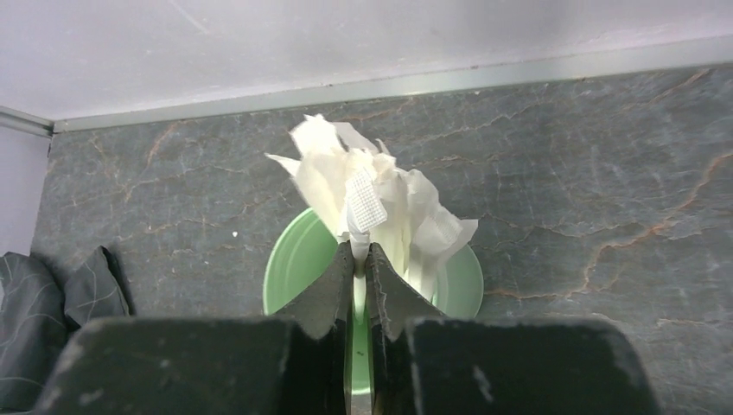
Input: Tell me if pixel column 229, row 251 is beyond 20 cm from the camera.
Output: yes
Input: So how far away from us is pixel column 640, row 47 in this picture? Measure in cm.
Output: 29.5
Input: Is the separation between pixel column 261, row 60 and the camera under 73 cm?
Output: yes
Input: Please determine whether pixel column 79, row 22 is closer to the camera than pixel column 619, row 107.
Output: no
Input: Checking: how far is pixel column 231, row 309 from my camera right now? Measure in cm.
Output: 43.0
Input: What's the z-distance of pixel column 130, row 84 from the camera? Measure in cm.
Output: 49.2
